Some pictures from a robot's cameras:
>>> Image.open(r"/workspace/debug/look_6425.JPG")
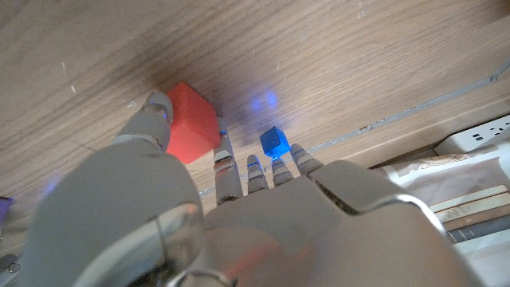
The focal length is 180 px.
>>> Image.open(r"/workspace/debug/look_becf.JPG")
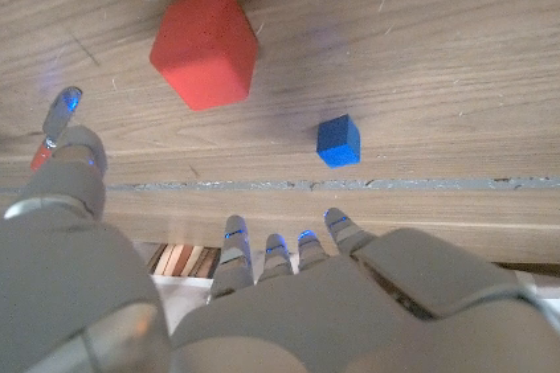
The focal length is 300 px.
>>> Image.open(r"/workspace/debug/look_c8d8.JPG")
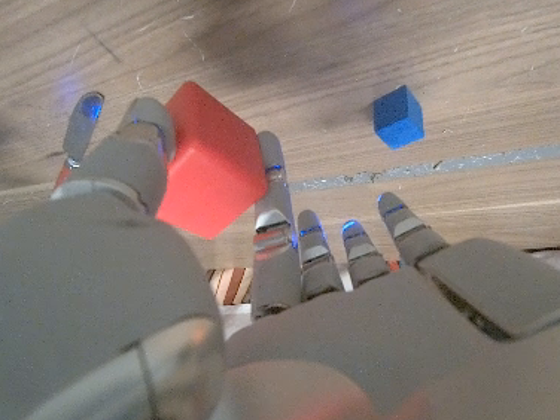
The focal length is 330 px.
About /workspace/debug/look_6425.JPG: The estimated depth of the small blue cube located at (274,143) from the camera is 8 in.
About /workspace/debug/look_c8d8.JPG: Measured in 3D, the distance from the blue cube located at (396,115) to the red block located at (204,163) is 5 in.
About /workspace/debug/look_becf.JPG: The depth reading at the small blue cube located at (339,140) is 8 in.
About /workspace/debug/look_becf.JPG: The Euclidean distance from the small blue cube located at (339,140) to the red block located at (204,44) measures 5 in.
